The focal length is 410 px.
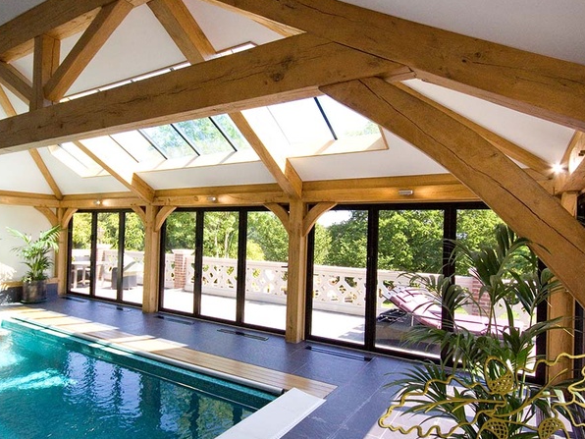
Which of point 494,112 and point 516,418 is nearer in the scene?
point 516,418

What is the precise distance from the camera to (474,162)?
2341 mm

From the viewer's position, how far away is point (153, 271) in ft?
27.5

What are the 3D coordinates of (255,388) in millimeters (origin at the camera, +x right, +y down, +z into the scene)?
(-428, 1905, 4650)

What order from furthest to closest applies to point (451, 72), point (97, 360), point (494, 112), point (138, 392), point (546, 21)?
point (97, 360)
point (138, 392)
point (494, 112)
point (451, 72)
point (546, 21)

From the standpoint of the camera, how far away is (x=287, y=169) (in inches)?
235

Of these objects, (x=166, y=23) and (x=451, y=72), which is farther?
(x=166, y=23)

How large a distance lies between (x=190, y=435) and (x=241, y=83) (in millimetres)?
3204

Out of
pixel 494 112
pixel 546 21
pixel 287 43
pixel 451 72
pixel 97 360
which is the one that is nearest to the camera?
pixel 546 21

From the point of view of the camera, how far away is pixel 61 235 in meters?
9.98

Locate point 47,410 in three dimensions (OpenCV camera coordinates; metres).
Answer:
(-2.57, 1.99, 4.13)

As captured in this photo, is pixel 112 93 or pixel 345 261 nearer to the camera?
pixel 112 93

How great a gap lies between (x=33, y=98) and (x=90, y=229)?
20.8ft

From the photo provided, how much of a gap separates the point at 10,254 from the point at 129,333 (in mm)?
4726

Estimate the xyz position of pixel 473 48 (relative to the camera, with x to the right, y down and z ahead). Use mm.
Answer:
(995, -948, 2362)

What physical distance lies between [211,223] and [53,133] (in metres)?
4.15

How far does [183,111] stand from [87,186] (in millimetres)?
6819

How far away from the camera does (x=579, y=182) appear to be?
13.1 feet

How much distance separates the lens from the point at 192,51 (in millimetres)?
4050

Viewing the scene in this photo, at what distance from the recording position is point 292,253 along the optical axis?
6.55 meters

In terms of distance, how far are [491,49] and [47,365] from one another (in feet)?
20.2

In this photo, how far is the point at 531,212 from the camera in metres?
2.20

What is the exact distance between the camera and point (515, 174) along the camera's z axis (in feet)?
7.46
